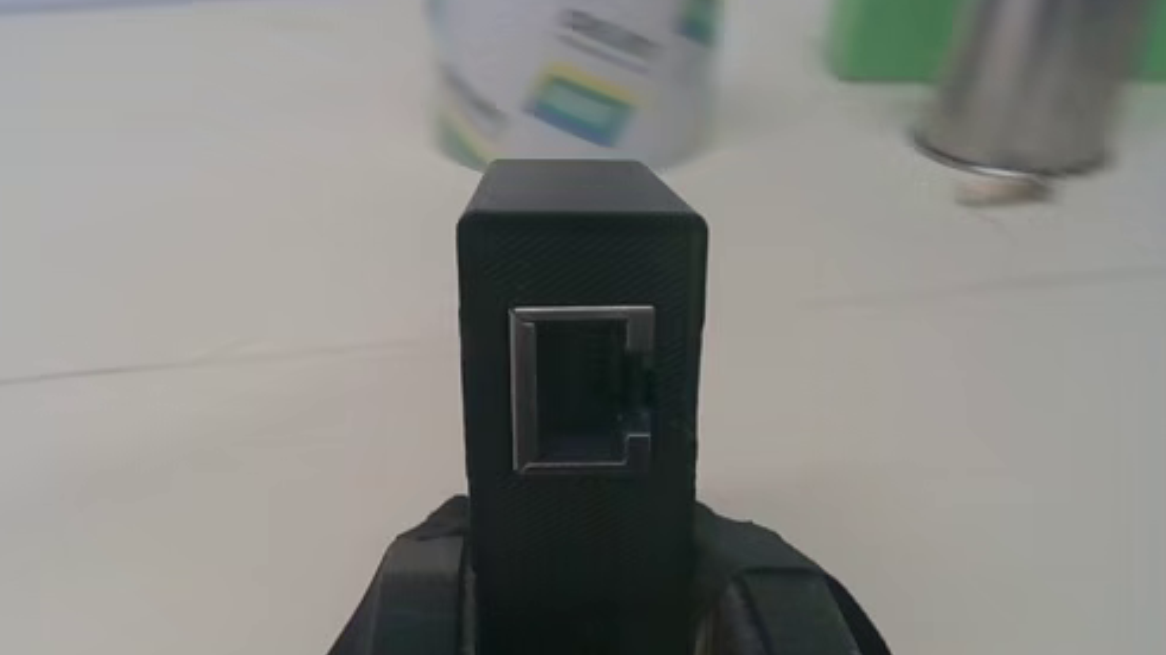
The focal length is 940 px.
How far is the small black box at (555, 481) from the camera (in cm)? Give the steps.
Actual size ≈ 2.0 cm
Opposite edges: (469, 481), (694, 481)
Apparent size = 694 − 469 = 225 px
Distance = focal length × actual size ÷ apparent size = 940 × 2.0 ÷ 225 = 8.4 cm
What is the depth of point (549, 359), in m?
0.079
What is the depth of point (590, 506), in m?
0.081
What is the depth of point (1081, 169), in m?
0.328
